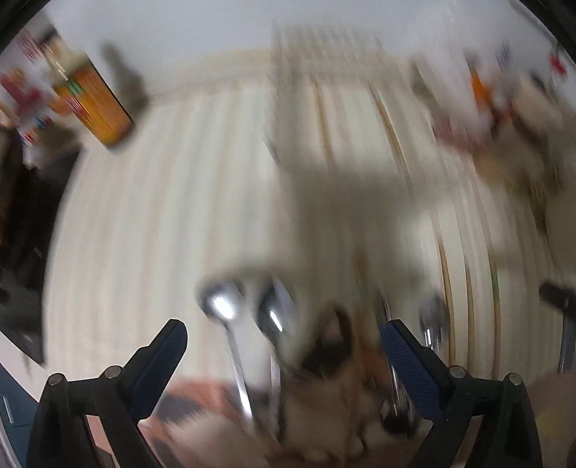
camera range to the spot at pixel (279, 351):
19.4 cm
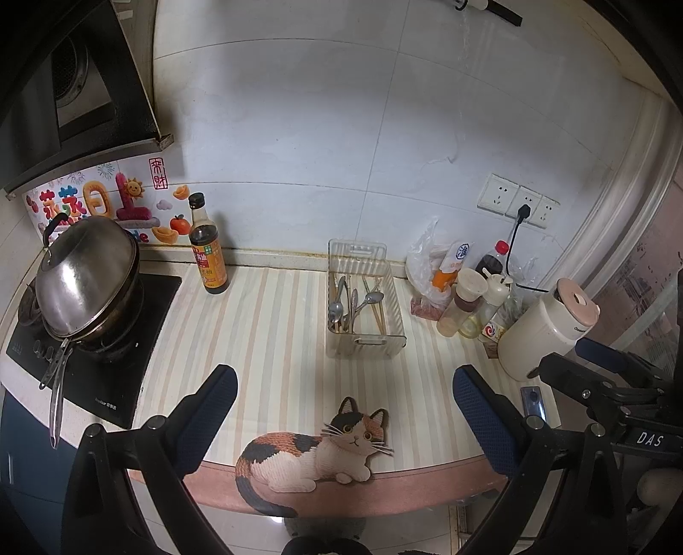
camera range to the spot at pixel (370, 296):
62.7 cm
